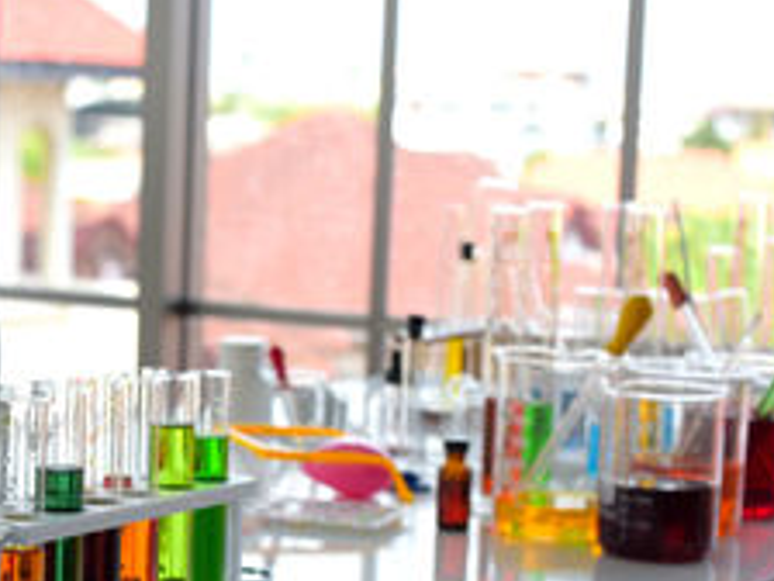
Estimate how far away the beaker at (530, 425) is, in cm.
255.1
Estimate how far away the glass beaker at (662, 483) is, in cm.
241.4
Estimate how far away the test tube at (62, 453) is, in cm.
186.1
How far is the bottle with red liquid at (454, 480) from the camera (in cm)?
253.3
